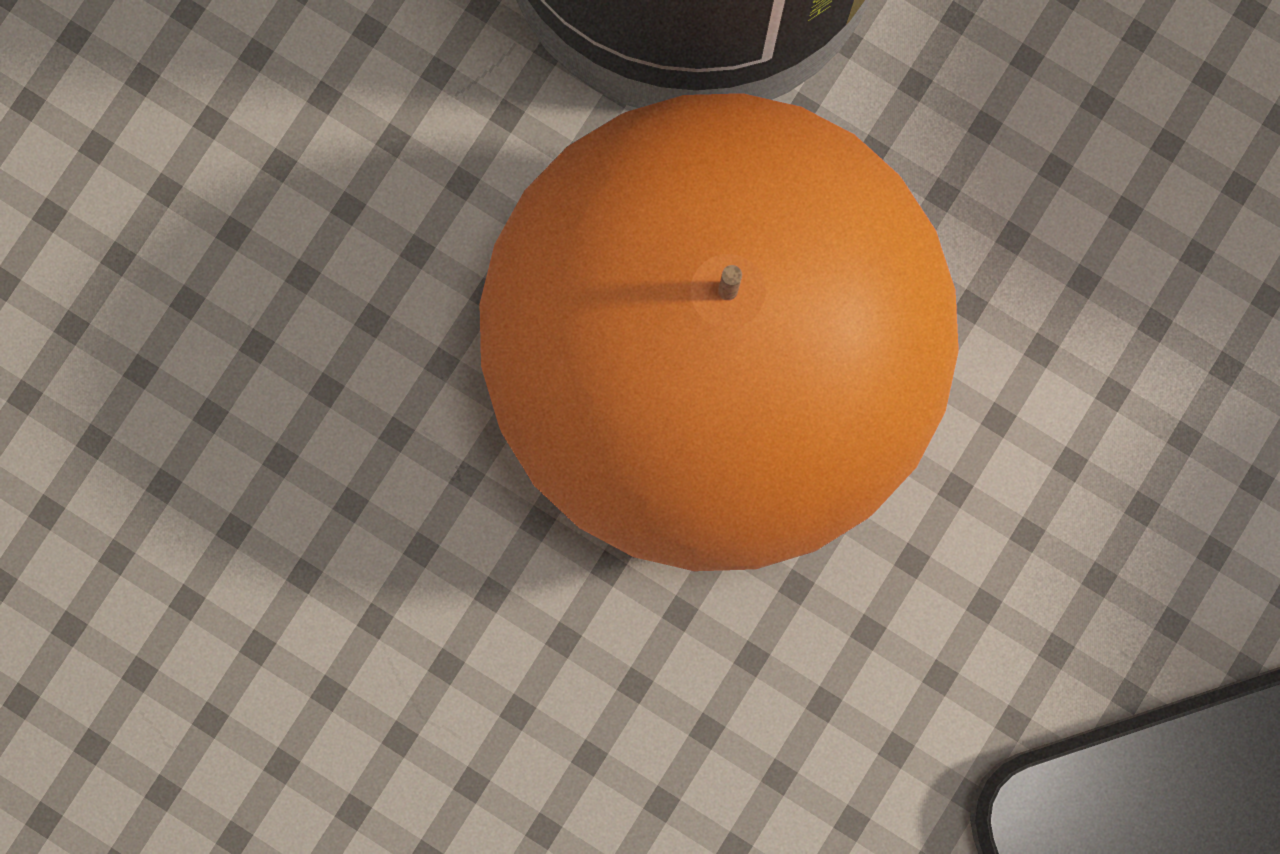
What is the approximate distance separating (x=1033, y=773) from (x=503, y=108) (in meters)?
0.130

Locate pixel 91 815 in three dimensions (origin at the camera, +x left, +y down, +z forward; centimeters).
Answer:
(8.2, 5.8, 33.6)

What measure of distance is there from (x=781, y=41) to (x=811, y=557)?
3.07 inches

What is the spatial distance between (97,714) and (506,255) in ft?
0.323

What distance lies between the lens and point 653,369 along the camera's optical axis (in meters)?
0.285

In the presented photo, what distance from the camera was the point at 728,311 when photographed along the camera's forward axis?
0.932 feet

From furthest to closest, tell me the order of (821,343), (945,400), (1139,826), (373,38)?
(373,38) → (1139,826) → (945,400) → (821,343)

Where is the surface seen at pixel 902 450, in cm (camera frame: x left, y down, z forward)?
(-3.5, 0.3, 29.9)

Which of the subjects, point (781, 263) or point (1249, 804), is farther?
point (1249, 804)

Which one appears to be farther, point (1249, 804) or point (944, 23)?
point (944, 23)

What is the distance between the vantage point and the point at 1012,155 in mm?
350

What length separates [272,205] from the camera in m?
0.348

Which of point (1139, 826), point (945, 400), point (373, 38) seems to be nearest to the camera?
point (945, 400)

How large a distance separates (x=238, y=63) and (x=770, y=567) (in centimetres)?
11.4

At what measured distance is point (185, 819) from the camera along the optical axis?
0.336 meters

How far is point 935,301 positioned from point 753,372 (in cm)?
3.0

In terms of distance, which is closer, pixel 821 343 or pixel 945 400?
pixel 821 343

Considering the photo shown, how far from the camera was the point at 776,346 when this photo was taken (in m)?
0.285

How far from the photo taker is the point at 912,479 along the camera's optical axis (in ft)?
1.127

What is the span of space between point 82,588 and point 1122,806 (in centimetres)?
15.8

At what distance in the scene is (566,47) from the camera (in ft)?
1.112

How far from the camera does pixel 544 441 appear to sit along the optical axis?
0.297 m

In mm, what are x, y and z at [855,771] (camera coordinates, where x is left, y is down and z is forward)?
(-32, 52, 338)
